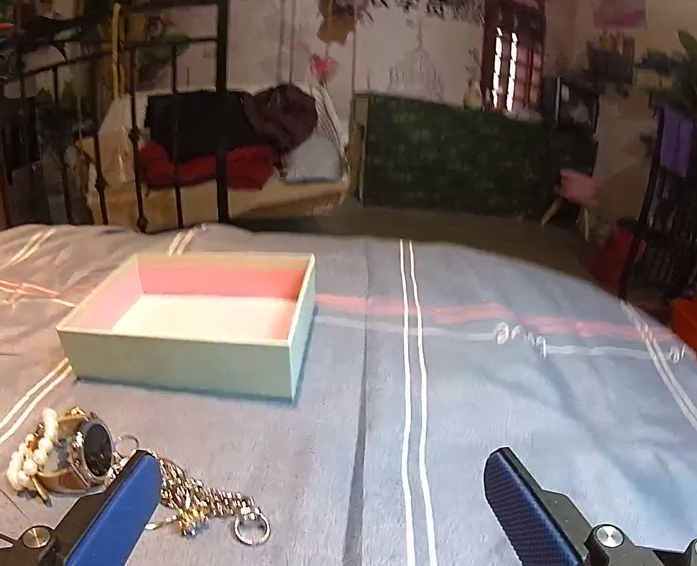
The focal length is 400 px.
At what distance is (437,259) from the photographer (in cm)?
53.0

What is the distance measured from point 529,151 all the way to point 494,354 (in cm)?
272.8

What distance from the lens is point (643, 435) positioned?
0.26m

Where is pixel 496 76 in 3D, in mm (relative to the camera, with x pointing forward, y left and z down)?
(2676, -1154, -1629)

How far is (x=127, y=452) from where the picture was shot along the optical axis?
215 mm

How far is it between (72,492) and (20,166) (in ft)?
5.42

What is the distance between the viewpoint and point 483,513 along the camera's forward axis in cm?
19.8

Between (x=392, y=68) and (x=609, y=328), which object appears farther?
(x=392, y=68)

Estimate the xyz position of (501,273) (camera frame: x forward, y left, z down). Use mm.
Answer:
(505, -201, -16)

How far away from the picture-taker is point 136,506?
0.258 ft

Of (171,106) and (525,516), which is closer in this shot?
(525,516)

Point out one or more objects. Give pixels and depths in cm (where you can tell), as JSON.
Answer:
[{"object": "metal chain", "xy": [201, 503]}, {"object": "watch", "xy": [93, 448], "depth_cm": 18.9}, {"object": "small ring", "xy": [251, 529]}]

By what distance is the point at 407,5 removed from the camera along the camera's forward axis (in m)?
2.38

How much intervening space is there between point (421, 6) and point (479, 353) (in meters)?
2.97

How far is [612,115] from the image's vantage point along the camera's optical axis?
2.50m

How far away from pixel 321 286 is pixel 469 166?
240.0 centimetres

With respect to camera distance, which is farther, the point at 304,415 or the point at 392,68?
the point at 392,68

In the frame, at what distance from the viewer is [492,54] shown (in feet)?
8.54
